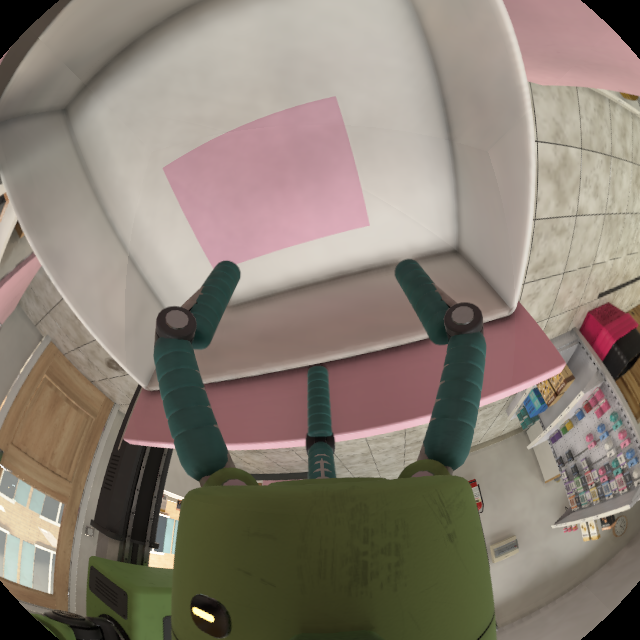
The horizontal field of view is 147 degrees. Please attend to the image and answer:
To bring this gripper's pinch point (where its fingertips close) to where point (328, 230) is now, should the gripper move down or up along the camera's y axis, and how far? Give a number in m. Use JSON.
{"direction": "up", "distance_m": 0.119}

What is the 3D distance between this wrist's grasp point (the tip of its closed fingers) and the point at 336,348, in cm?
14.5

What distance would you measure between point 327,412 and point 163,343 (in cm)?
10.0

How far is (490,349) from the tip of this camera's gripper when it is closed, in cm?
20.2

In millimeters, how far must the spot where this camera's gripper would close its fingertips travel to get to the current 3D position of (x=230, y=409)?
194

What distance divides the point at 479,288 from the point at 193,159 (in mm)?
402

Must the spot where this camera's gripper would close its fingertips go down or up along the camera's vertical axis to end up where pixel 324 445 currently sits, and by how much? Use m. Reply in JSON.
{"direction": "down", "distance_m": 0.070}

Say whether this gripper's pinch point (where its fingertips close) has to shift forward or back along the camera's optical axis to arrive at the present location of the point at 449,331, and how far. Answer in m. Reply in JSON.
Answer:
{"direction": "back", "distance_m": 0.055}

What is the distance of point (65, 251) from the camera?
0.19 meters

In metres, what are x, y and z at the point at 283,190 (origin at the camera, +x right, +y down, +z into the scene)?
(-0.046, -0.164, 0.284)

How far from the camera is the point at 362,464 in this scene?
2403mm

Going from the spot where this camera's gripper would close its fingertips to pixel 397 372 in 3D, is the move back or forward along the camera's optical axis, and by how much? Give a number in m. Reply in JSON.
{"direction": "forward", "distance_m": 0.106}

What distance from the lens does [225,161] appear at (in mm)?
252

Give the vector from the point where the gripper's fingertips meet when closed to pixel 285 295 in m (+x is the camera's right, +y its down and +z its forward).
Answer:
(-0.052, -0.036, 0.250)

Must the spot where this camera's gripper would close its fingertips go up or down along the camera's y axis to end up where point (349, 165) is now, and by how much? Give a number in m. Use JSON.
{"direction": "up", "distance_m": 0.189}

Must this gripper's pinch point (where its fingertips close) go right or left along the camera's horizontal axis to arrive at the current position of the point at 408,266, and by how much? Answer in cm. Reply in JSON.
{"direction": "right", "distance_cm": 4.2}

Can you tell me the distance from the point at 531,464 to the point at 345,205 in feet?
12.00

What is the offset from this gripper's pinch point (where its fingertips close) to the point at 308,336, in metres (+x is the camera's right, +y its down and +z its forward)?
(-0.013, 0.022, 0.167)

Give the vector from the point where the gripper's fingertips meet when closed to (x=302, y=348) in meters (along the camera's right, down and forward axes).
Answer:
(-0.019, 0.035, 0.154)

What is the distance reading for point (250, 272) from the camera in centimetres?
36.2
